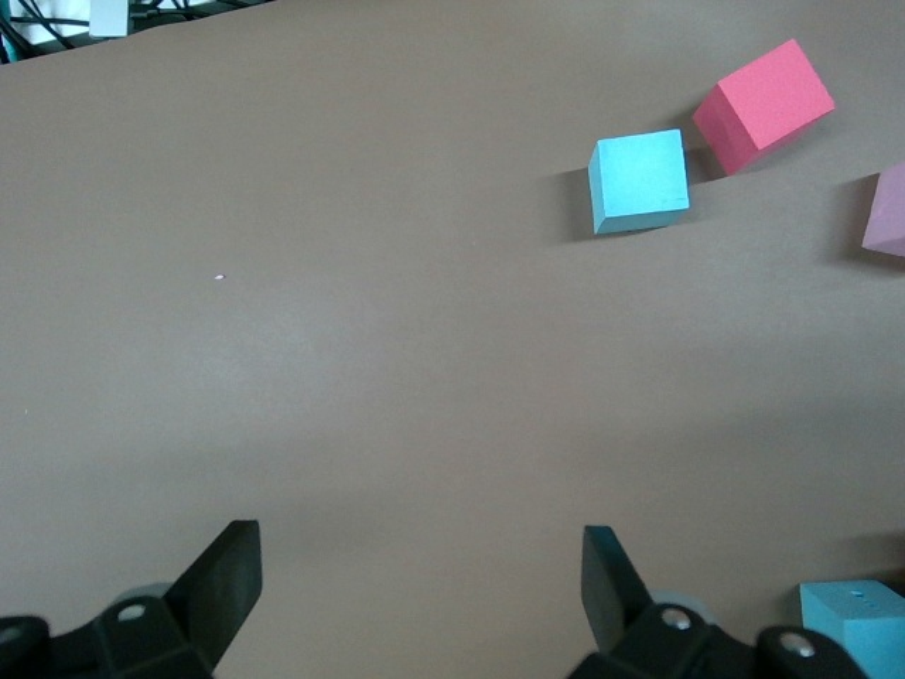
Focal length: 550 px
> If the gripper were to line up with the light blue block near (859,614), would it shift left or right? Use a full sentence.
Horizontally, the light blue block near (859,614) is offset from the gripper to the right.
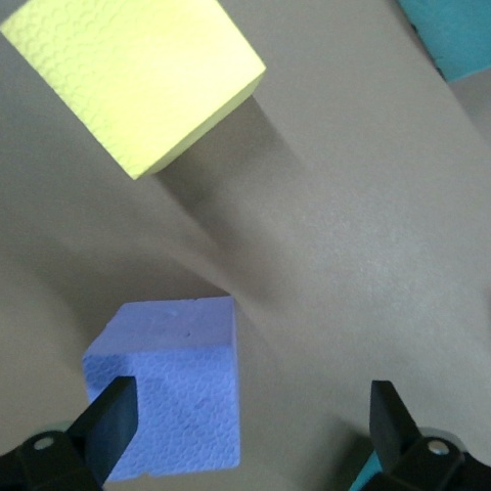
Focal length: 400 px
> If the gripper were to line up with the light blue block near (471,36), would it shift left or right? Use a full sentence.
Horizontally, the light blue block near (471,36) is offset from the gripper to the right.
